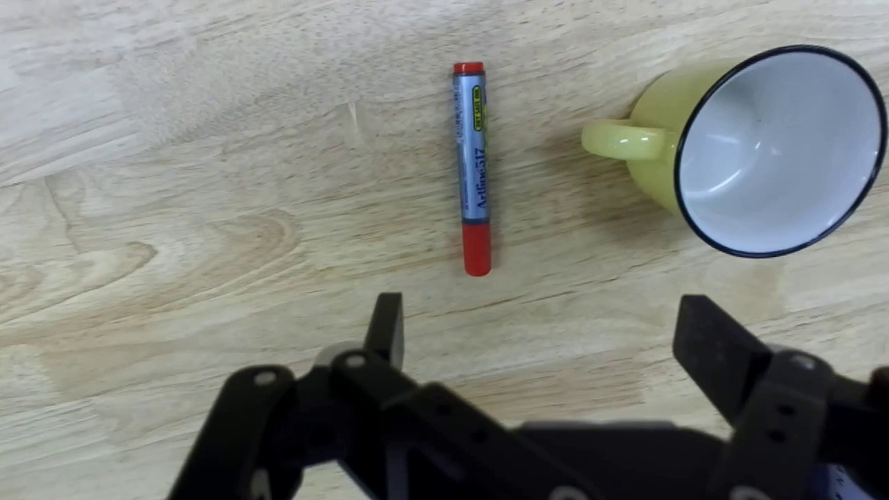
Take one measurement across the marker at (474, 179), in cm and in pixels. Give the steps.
True size: about 12.8 cm
Edge pixels: (467, 62), (480, 275)
Size in pixels = sqrt((480 - 467)^2 + (275 - 62)^2) = 213 px
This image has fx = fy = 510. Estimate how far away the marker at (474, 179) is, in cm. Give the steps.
Distance from the camera = focal length * true size / size in pixels = 510 * 12.8 / 213 = 30.6 cm
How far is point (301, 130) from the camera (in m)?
0.31
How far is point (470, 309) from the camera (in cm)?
35.1
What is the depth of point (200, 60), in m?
0.29
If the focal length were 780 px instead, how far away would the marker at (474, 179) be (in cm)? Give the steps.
Distance from the camera = focal length * true size / size in pixels = 780 * 12.8 / 213 = 46.9 cm
